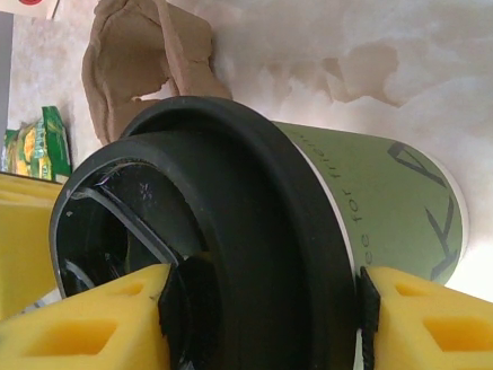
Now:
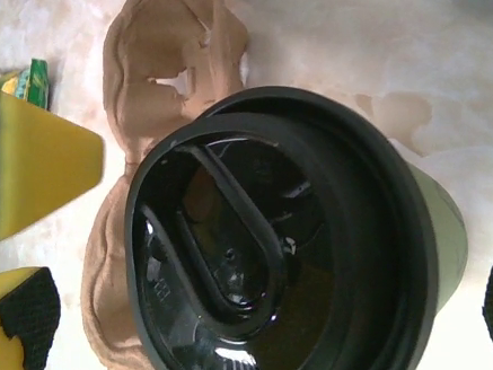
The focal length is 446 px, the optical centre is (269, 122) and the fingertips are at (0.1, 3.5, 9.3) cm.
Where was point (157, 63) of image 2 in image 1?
[138, 81]
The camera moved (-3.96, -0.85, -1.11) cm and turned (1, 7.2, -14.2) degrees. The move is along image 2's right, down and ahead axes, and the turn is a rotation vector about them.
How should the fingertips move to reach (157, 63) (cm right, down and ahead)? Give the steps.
Match in image 1: (138, 81)
Lens distortion: small
Without the rotation = (138, 81) rotated by (-1, -7.2, 14.2) degrees = (89, 48)
Shift in x = 89 - 157 = -68 px
Pixels from centre = 89 - 269 = -180 px
Depth = (focal length * move right - pixels from centre * move ahead) / shift = (446 * (-3.96) - (-180) * (-1.11)) / (-68) = (-1766.16 - 199.8) / (-68) = -1965.96 / (-68) = 28.9 cm
Right of the camera = (x - centre x) * depth / focal length = (157 - 269) * 28.9 / 446 = -7.3 cm
Down from the camera = (y - centre y) * depth / focal length = (63 - 122) * 28.9 / 446 = -3.8 cm
From the fingertips = (right, down, depth) - fingertips = (-7.3, -3.8, 28.9) - (0.1, 3.5, 9.3) = (-7.4, -7.3, 19.6) cm
Between the fingers? no
